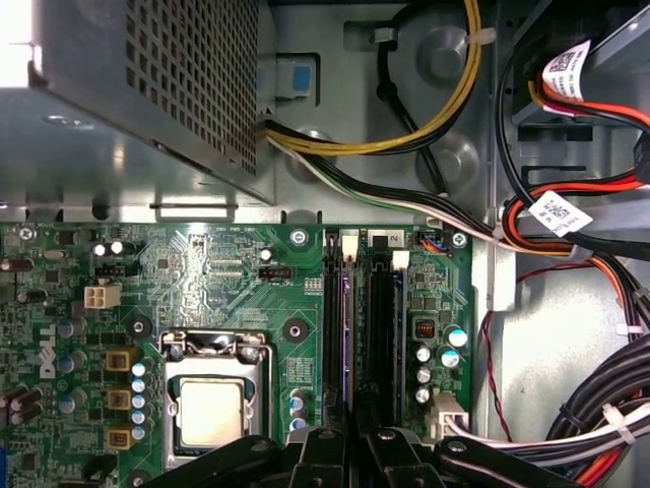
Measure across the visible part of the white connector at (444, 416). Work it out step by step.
Real span ≈ 1.5 cm
Edges: (431, 416), (468, 416)
Apparent span = 468 - 431 = 37 px
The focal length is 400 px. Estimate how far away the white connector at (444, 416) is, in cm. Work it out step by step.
Depth = focal length * real span / apparent span = 400 * 1.5 / 37 = 16.2 cm
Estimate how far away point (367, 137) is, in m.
0.194
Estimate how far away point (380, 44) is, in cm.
19.1
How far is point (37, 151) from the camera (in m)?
0.081
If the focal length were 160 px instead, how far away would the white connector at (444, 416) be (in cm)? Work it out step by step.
Depth = focal length * real span / apparent span = 160 * 1.5 / 37 = 6.5 cm
